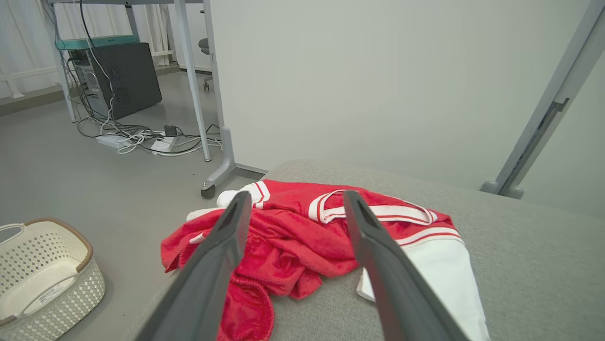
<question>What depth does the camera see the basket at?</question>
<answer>roughly 24 inches</answer>
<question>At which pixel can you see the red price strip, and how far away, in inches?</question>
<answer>I can't see the red price strip here.</answer>
